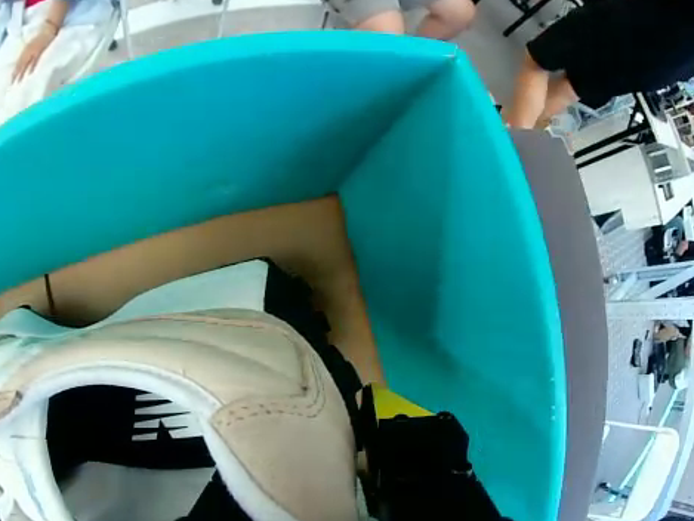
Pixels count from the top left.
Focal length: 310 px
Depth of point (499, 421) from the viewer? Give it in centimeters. 9.1 cm
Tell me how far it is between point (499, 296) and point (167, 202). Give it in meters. 0.137 m
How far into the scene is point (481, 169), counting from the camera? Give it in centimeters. 7.7 cm
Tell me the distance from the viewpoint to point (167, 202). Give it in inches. 4.8 in
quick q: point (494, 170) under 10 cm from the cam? Yes
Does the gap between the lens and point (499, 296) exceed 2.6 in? Yes
